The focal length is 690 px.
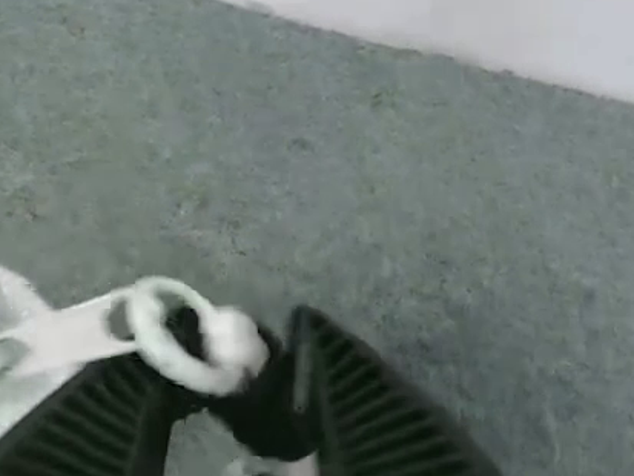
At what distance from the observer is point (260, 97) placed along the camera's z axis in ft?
1.234

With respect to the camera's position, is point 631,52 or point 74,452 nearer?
point 74,452

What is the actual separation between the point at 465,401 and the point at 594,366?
69mm

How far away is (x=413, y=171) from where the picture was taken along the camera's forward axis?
1.230 ft

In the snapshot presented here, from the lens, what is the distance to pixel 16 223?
30.7 cm

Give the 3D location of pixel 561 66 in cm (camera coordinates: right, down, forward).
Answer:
(14.5, -10.2, 41.6)

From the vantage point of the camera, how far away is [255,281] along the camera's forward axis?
12.68 inches

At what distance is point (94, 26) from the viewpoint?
1.220 feet

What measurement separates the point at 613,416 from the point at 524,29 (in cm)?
21.1

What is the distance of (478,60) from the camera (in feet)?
1.377

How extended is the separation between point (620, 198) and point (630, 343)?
87 millimetres

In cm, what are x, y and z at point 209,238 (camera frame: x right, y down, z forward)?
(-5.1, 0.0, 32.7)

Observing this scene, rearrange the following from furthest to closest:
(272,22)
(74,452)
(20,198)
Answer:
(272,22) > (20,198) > (74,452)

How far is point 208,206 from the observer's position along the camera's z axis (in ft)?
1.099

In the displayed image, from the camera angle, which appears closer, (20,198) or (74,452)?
(74,452)

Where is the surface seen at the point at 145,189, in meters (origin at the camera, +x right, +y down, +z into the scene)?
(-0.084, -0.023, 0.331)

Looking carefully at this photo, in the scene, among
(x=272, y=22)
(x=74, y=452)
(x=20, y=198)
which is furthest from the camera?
(x=272, y=22)

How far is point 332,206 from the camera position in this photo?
1.158 ft

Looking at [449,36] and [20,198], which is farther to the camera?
[449,36]

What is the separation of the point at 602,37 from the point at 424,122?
0.363ft

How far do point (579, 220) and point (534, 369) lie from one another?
0.095 metres

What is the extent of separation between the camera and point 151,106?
0.356 meters

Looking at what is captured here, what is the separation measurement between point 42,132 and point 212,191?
89mm
